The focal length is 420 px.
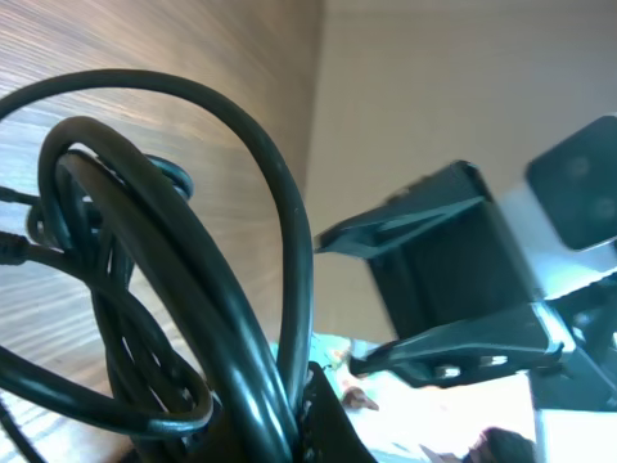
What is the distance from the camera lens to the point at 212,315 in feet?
0.19

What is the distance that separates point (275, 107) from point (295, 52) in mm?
133

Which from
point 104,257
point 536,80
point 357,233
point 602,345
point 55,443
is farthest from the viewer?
point 536,80

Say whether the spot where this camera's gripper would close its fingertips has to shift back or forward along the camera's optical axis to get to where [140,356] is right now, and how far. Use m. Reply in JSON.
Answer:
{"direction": "forward", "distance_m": 0.029}

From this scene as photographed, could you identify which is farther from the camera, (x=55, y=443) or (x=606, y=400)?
(x=55, y=443)

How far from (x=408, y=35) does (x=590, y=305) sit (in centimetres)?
80.7

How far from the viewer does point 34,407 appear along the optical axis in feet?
1.02

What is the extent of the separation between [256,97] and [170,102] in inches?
8.99

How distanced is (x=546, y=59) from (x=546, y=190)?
831 mm

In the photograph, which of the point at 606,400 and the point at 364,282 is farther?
the point at 364,282

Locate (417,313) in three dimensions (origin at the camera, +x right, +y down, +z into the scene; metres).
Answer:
(0.054, 0.041, 0.210)

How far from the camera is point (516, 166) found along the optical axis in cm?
88.0

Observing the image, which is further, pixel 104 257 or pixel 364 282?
pixel 364 282

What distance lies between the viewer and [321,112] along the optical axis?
964 millimetres

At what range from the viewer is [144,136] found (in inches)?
15.51

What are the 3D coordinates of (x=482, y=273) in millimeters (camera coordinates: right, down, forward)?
(79, 19, 194)

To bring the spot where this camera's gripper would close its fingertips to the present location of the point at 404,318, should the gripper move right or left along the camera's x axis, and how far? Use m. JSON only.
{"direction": "right", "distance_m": 0.054}

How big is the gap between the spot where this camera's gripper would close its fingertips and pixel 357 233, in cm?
8.2

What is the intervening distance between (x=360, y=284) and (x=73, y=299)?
714 millimetres

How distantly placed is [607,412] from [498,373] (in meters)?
0.14

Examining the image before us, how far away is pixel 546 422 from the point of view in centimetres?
29.3

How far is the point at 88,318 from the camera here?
355 mm

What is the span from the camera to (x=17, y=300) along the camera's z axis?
28.3cm

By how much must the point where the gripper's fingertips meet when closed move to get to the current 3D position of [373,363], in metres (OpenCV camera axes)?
(0.029, 0.012, 0.052)

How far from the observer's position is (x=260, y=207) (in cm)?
72.0

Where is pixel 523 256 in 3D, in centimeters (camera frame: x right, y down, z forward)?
(9.4, 1.1, 18.6)

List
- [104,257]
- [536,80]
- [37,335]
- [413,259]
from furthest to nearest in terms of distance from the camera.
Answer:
[536,80], [37,335], [413,259], [104,257]
